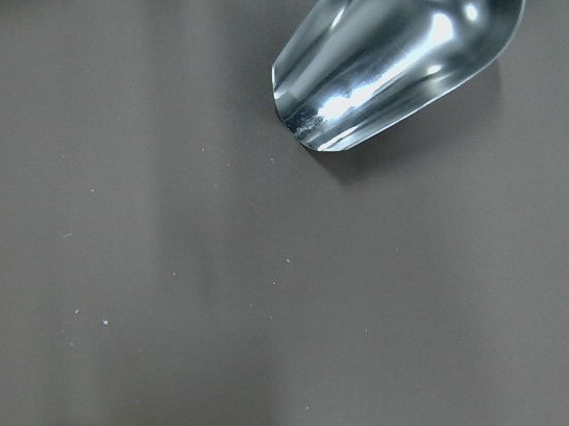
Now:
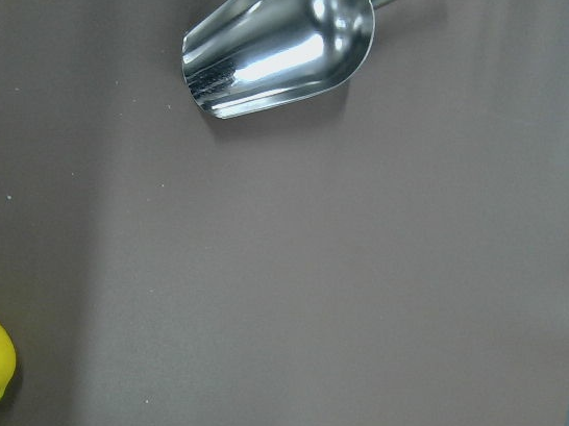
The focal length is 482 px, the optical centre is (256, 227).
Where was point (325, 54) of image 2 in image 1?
[457, 33]
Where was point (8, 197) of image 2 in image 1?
[105, 322]
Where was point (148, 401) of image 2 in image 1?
out of view
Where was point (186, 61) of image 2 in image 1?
[278, 100]
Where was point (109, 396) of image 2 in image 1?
out of view
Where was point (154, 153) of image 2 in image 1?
[267, 222]
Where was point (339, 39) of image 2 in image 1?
[471, 7]
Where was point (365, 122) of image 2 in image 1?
[532, 107]
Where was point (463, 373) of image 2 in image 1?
out of view
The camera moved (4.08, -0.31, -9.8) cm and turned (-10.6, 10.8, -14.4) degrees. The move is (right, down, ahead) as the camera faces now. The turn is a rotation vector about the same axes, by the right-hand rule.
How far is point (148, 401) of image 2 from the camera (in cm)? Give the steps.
Same point in image 1: out of view, so can't triangulate
Depth ~ 40.4 cm
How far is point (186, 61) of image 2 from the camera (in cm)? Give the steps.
Same point in image 1: (278, 100)
Lens distortion: small
With the camera's turn undone = (278, 100) rotated by (10.6, -10.8, 14.4) degrees = (231, -3)
Parallax in y = -3 - 61 = -64 px
Pixels from centre = -3 - 227 = -230 px
Depth = (focal length * move down - pixels from centre * move ahead) / parallax = (482 * (-0.31) - (-230) * (-9.8)) / (-64) = (-149.42 - 2254) / (-64) = -2403.42 / (-64) = 37.6 cm
